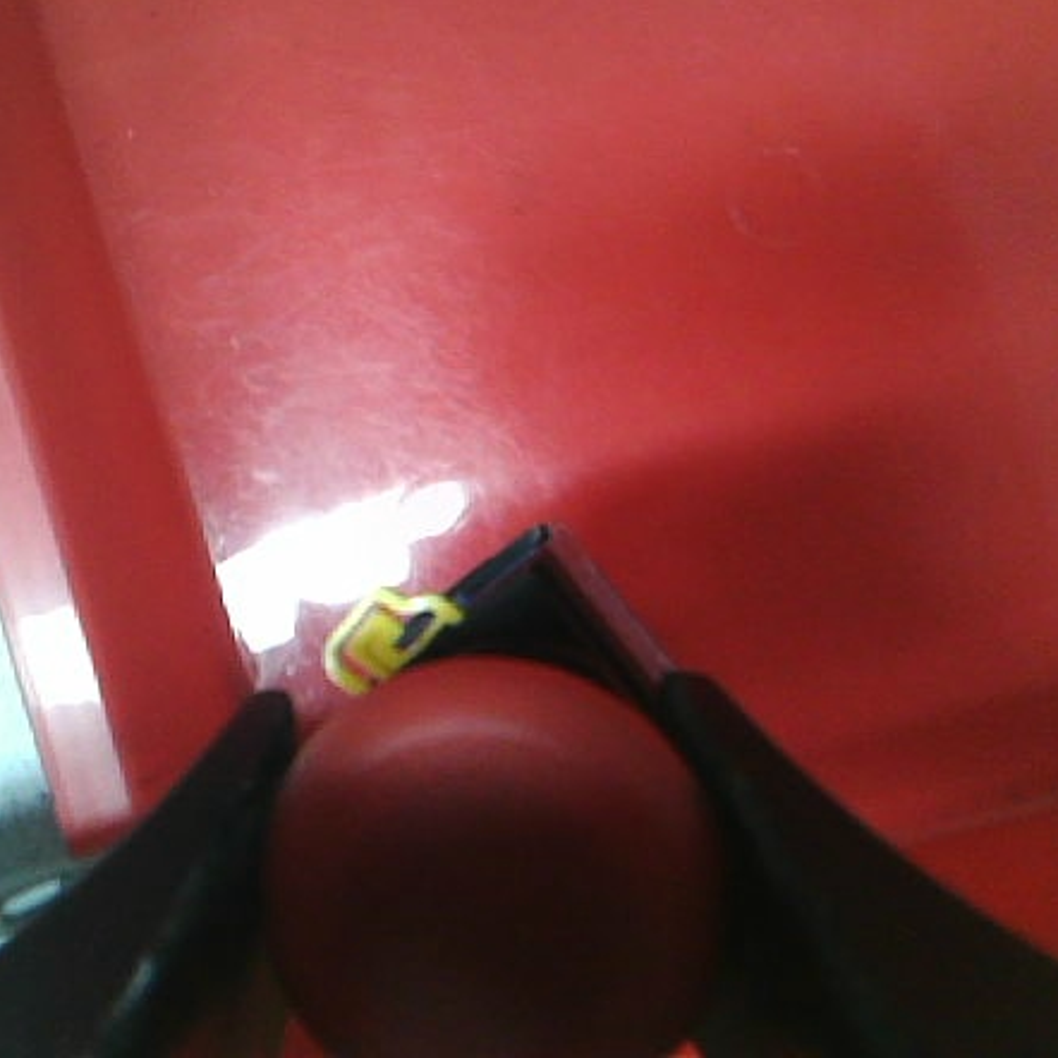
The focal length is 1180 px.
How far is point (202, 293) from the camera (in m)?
0.207
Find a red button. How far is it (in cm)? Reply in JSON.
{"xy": [489, 855], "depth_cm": 8.6}
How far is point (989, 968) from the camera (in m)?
0.067
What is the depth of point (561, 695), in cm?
9.2
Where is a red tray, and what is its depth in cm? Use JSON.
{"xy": [669, 269], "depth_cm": 20.2}
